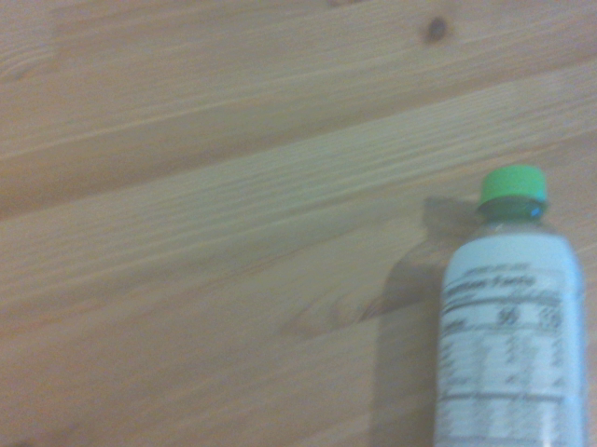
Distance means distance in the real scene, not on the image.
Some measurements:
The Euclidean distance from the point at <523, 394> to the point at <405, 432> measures 6.8 cm.
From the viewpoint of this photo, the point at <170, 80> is 33.2 cm away.
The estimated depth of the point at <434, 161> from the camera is 32.2 cm.
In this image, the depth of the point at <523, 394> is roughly 22.0 cm.
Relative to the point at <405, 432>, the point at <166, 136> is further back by 4.9 cm.
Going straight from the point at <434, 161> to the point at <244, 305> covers 13.5 cm.
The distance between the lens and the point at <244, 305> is 28.4 cm.
